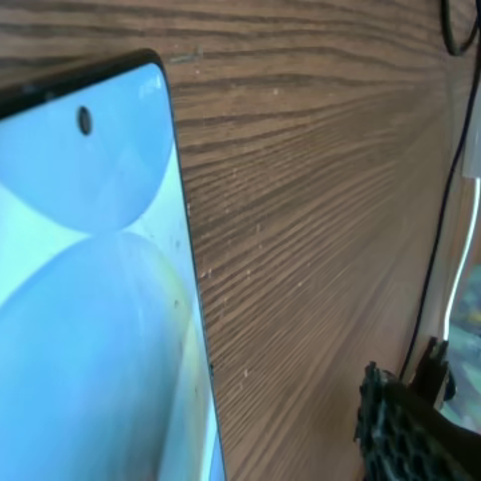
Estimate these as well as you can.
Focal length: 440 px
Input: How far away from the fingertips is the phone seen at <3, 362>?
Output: 5.0 centimetres
